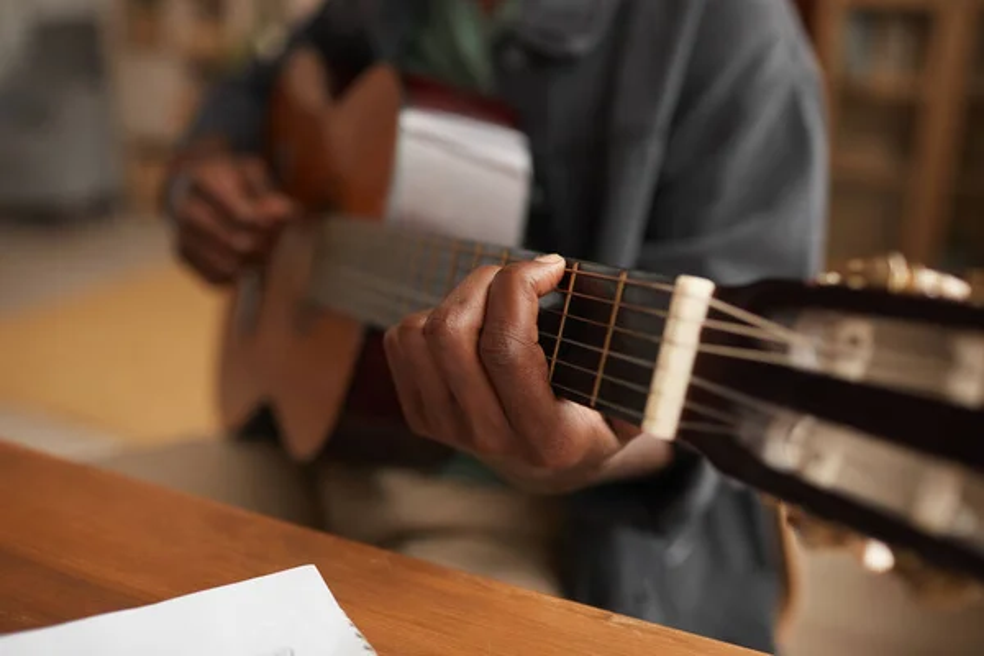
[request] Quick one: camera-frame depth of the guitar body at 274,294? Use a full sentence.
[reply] The guitar body at 274,294 appears at a camera distance of 124.1 cm.
